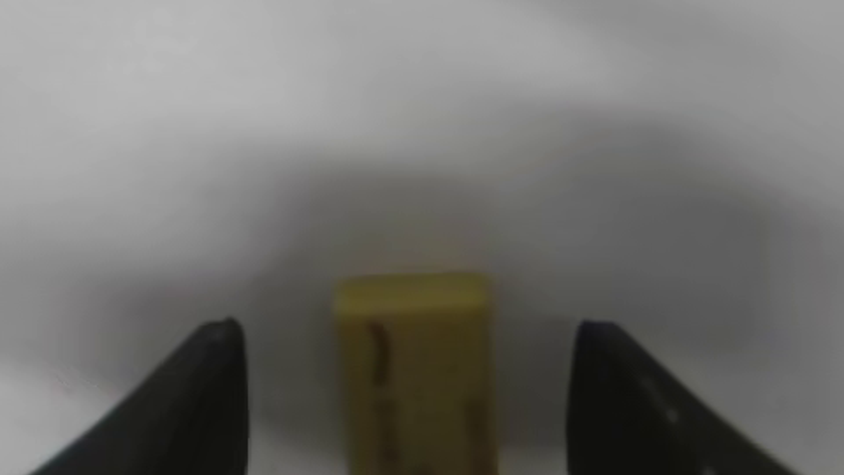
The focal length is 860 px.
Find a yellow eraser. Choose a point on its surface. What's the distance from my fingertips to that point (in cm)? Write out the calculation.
Where the fingertips would meet: at (403, 383), depth ~ 12.0 cm
Yellow eraser: at (415, 396), depth ~ 11.7 cm
Forward = object depth - fingertip depth = 11.7 - 12.0 = -0.3 cm
Right of the fingertips ~ 0.2 cm
Down from the fingertips ~ 0.1 cm
Distance = sqrt(forward**2 + right**2 + down**2) = sqrt((-0.3)**2 + 0.2**2 + 0.1**2) = 0.4 cm
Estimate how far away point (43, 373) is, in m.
0.126
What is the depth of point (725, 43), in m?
0.116
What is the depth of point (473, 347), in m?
0.115
